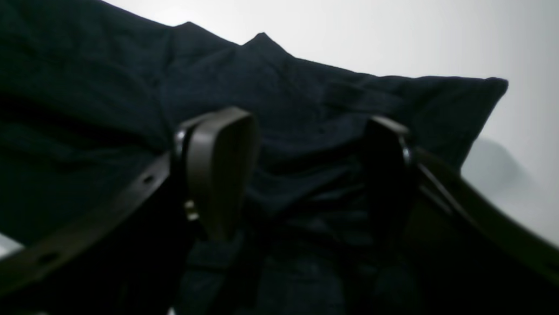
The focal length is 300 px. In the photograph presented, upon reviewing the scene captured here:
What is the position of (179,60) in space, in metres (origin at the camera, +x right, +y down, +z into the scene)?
(-0.081, -0.079, 0.247)

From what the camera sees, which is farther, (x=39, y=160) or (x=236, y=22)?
(x=236, y=22)

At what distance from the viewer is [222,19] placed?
288 millimetres

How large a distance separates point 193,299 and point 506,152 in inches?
10.42

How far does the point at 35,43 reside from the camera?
244 mm

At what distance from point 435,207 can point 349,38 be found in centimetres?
25.0

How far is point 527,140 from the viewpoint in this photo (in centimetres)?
24.5

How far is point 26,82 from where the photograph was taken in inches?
8.97

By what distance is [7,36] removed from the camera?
24.4cm

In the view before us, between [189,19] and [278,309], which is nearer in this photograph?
[278,309]

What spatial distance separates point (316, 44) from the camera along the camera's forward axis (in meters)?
0.280

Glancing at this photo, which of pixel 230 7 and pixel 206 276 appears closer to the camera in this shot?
pixel 206 276

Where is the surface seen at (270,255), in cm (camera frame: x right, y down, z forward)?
(-0.5, 5.8, 17.7)

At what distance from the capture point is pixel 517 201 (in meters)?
0.222

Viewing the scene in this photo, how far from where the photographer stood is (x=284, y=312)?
163 millimetres

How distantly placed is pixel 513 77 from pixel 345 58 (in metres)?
0.167

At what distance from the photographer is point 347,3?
0.304 m

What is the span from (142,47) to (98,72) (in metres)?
0.039

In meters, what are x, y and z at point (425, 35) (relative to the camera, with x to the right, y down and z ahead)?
(0.148, -0.124, 0.290)

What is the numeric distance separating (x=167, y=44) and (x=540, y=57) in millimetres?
364

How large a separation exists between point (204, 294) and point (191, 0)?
0.880 feet
